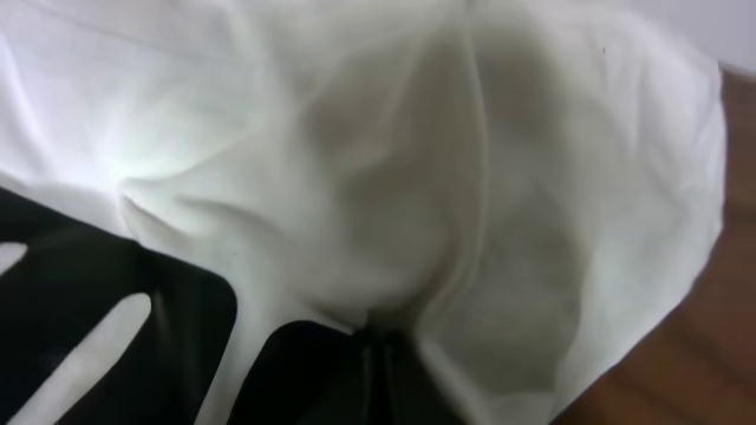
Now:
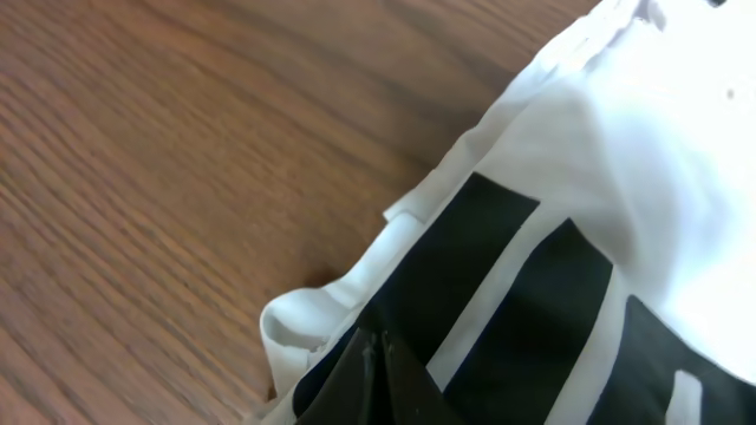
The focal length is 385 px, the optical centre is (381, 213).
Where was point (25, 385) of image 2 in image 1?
out of view
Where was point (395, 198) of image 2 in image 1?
out of view
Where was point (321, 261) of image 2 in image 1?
out of view
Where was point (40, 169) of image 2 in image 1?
out of view
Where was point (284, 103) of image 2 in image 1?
out of view
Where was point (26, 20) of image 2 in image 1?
out of view
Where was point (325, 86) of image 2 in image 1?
out of view
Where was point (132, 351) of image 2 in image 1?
out of view
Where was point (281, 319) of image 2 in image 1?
out of view
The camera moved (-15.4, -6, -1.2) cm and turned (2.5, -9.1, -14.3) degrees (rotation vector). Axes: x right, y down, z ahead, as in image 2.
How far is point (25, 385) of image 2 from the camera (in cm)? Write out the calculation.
In image 1: out of view, so can't triangulate
Depth by eye ≈ 11.4 cm
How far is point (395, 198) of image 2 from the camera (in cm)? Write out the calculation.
In image 1: out of view, so can't triangulate
Depth by eye ≈ 14.7 cm
